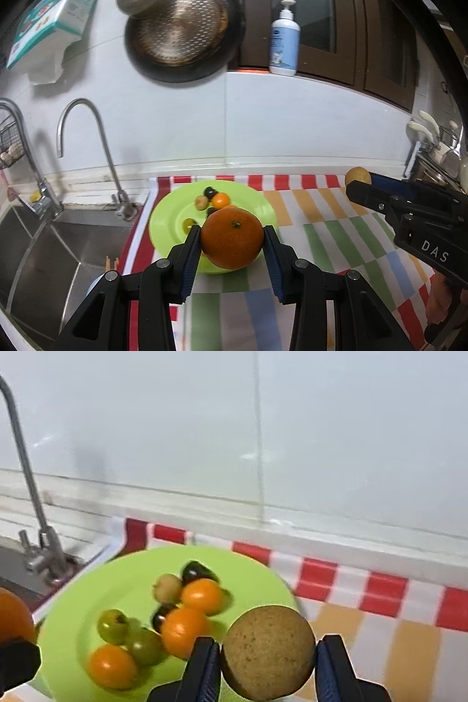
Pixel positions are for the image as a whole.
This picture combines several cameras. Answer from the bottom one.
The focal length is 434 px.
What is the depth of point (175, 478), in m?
0.449
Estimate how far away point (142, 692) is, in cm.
29.6
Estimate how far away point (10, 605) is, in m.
0.156
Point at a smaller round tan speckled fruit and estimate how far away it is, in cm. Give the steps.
Position in the image: (269, 651)
Opposite edges: (266, 701), (269, 604)
Apparent size = √((269 - 266)² + (701 - 604)²) = 97 px
Actual size ≈ 2.7 cm
Depth = focal length · actual size / apparent size = 434 · 2.7 / 97 = 12.1 cm
